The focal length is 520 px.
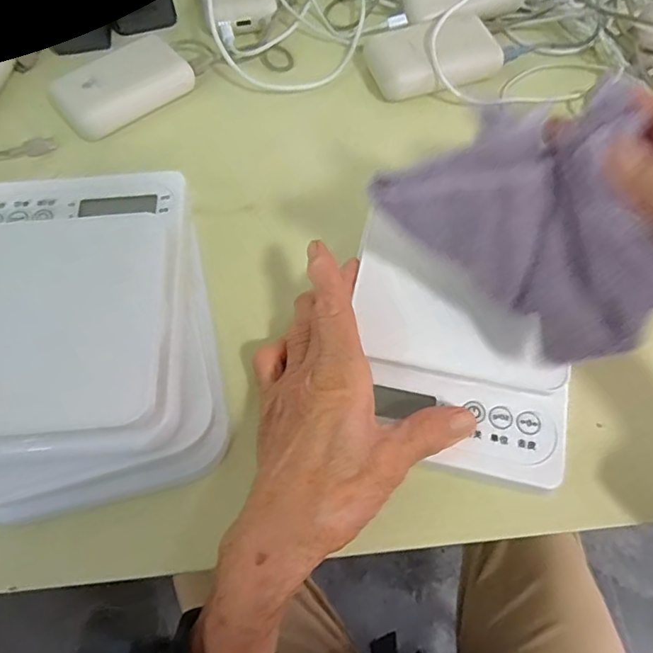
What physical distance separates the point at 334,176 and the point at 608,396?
0.240 meters

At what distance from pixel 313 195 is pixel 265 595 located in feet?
0.884

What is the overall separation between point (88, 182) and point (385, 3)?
1.042ft

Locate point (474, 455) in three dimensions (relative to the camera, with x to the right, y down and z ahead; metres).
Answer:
(0.079, 0.069, 0.277)

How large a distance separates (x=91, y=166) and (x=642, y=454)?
0.421 metres

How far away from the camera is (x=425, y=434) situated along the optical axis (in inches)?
10.46

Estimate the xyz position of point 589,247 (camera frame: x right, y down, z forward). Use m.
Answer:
(0.116, -0.035, 0.230)

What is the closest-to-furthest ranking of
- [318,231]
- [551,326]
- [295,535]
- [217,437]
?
[295,535] < [551,326] < [217,437] < [318,231]

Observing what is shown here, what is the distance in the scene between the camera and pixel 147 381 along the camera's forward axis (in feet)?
0.825

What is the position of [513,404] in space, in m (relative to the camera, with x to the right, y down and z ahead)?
(0.104, 0.043, 0.288)

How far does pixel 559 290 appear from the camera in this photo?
0.242 m

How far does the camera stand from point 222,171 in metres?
0.393

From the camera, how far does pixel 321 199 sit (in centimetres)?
38.5

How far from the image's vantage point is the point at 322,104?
1.414ft

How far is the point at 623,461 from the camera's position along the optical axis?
0.962ft

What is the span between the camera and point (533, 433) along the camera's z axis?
0.922ft

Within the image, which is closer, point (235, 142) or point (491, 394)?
point (491, 394)

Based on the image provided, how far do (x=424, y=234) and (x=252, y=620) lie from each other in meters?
0.195

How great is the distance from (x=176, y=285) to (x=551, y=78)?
36.1 centimetres

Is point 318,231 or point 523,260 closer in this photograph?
point 523,260

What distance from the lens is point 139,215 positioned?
29.5 centimetres

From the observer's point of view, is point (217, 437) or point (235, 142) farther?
point (235, 142)

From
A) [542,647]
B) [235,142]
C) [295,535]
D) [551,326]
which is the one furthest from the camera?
[542,647]
